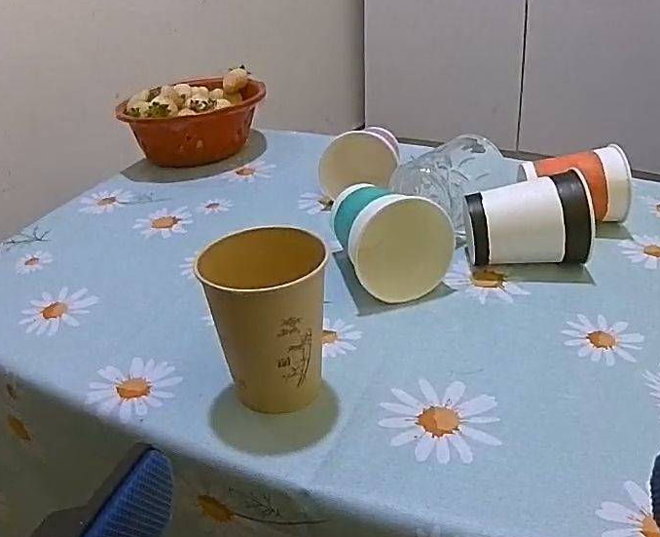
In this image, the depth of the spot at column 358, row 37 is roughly 1.844 m.
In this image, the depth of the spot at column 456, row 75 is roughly 1.729 m.
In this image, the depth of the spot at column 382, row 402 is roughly 0.333 m.
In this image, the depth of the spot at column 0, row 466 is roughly 0.444 m.
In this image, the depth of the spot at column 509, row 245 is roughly 0.428 m.
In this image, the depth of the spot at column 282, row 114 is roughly 1.539 m.
